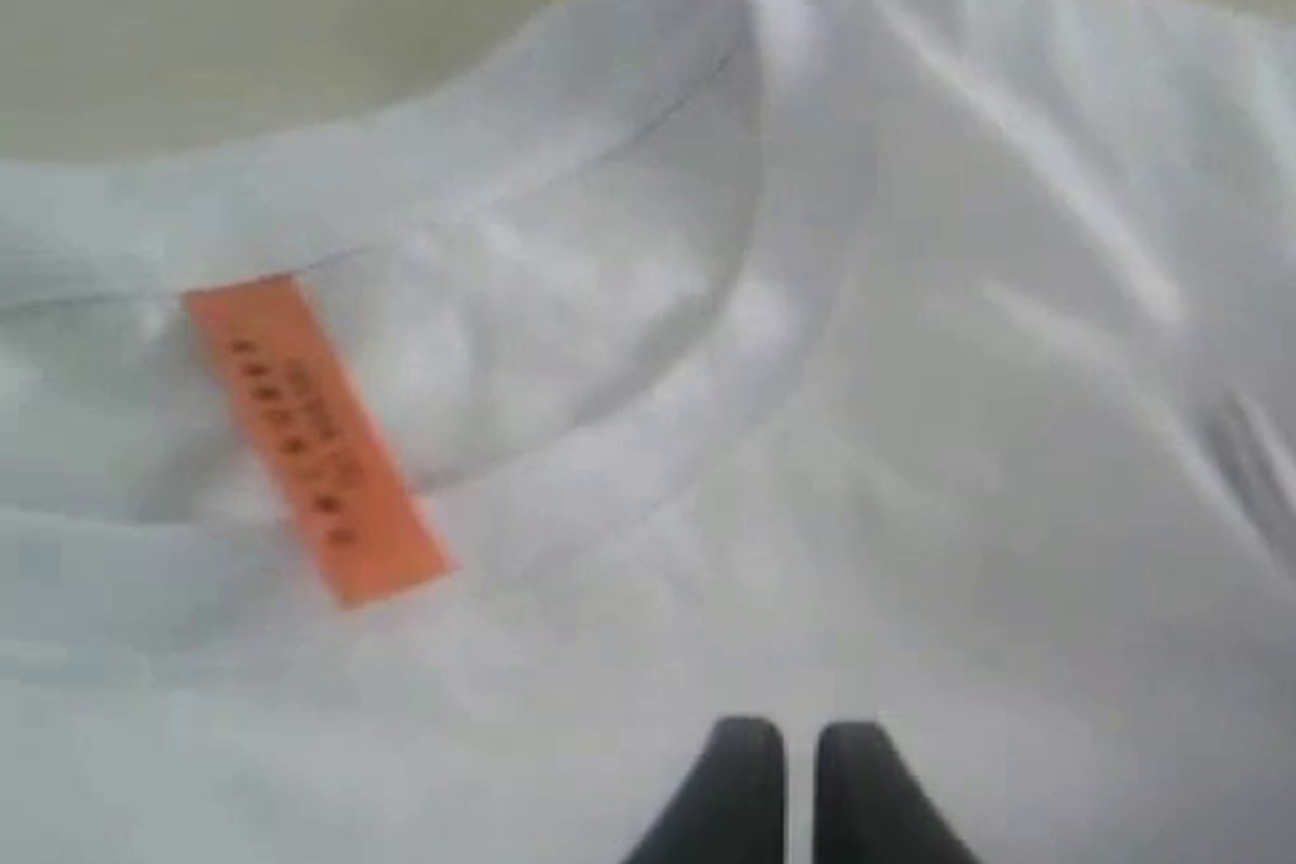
Question: Sweeping your eyes left to right across the picture, which one do you see second, the orange label @ (315, 444) or the collar @ (648, 433)?
Answer: the collar

Question: Seen from the camera, which direction should I sweep my arm to get from the orange label @ (315, 444) over to the collar @ (648, 433): left or right?
Answer: right

